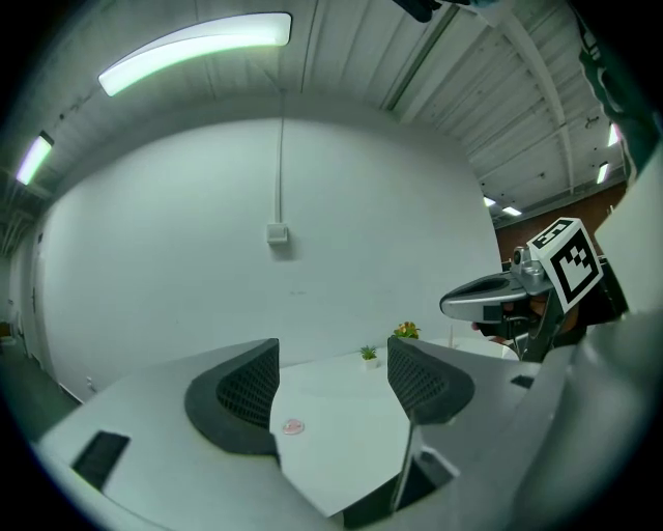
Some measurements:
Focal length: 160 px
the spot at column 447, row 157 distance from lens (inches): 44.5
camera range to the spot at column 405, row 143 (inches): 39.5
range the spot at column 388, row 324 to the spot at column 384, row 361 (inches): 8.6
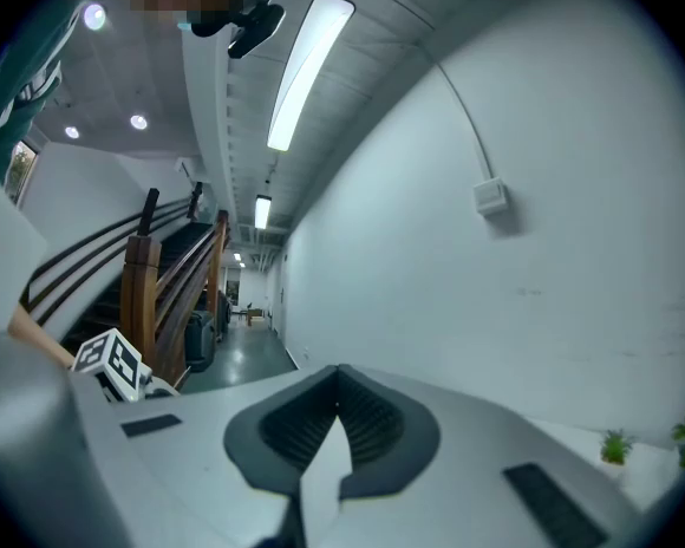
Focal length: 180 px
the spot at column 267, row 308 distance from lens (inches): 170.7
camera range to the spot at column 467, row 338 (inches): 18.1
range the spot at column 419, row 253 to the spot at column 272, row 357 (inches): 110.6
